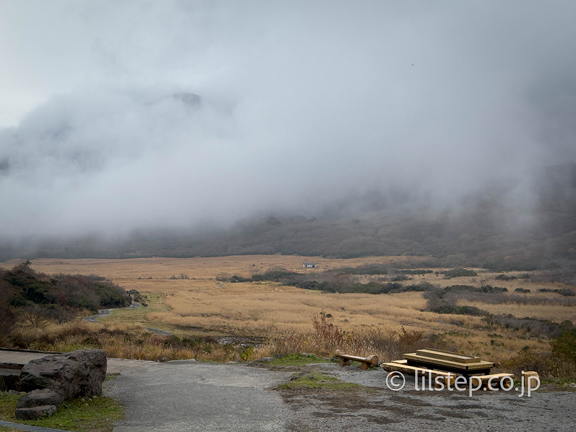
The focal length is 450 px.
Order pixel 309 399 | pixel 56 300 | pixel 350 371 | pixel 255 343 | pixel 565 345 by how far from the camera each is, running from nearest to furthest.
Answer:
pixel 309 399 → pixel 350 371 → pixel 565 345 → pixel 255 343 → pixel 56 300

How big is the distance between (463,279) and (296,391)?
7290 cm

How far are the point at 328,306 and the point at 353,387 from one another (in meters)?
39.6

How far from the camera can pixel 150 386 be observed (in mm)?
10367

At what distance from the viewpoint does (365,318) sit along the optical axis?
1523 inches

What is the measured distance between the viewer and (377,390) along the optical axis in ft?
30.8

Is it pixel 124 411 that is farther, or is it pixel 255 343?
pixel 255 343

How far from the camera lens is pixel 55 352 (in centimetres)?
1259

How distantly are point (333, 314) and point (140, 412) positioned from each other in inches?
1363

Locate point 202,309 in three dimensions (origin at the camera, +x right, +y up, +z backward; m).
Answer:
(-8.46, -9.26, -44.25)

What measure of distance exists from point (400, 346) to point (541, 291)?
44860 millimetres

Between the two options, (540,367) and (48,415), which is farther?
(540,367)

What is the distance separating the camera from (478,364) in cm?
973

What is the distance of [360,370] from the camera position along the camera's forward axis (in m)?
11.8

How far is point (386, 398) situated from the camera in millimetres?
8539

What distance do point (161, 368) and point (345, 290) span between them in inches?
2305

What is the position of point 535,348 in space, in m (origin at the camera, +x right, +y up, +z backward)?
(13.34, -7.14, -24.06)

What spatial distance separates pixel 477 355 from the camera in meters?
22.8

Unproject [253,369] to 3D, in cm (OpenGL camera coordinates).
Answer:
(-97, -425, -1239)

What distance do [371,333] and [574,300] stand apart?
107 ft

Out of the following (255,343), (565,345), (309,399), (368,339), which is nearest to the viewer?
(309,399)

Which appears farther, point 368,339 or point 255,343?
point 255,343

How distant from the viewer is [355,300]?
54.3 m
